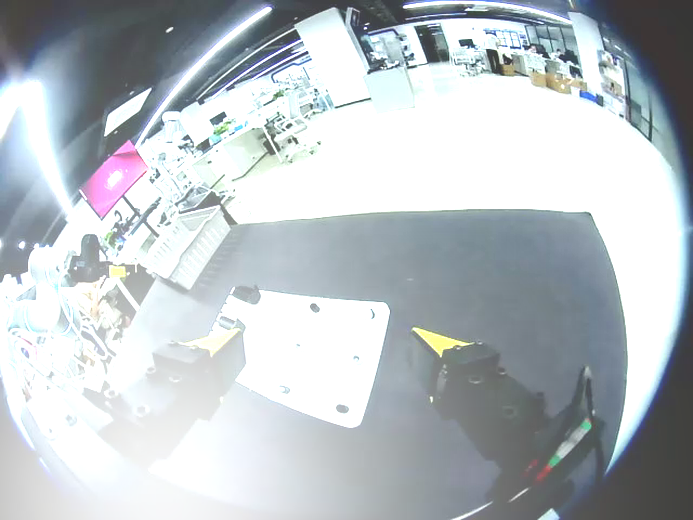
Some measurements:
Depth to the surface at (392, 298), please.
Depth: 0.289 m.
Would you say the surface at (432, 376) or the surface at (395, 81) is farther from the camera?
Looks like the surface at (395, 81).
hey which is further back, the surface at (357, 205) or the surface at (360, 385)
That's the surface at (357, 205).
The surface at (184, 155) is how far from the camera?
Looks like 2.715 m.
